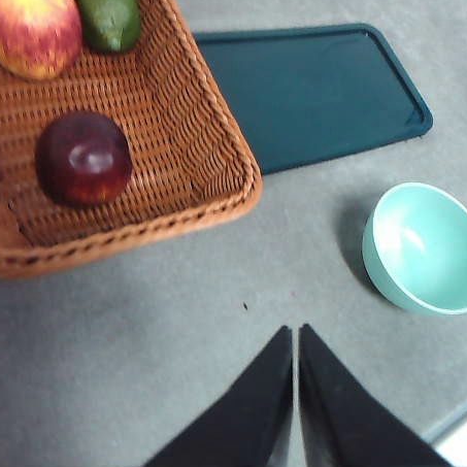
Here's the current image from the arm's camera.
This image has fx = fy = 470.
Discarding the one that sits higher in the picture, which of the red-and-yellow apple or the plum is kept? the plum
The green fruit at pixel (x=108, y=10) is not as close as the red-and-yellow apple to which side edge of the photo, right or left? left
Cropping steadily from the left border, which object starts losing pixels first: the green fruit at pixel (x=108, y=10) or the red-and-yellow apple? the red-and-yellow apple
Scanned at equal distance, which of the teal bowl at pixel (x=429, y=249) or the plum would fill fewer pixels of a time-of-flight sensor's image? the plum
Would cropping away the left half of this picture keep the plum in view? no
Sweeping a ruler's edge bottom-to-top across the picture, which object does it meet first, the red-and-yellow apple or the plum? the plum
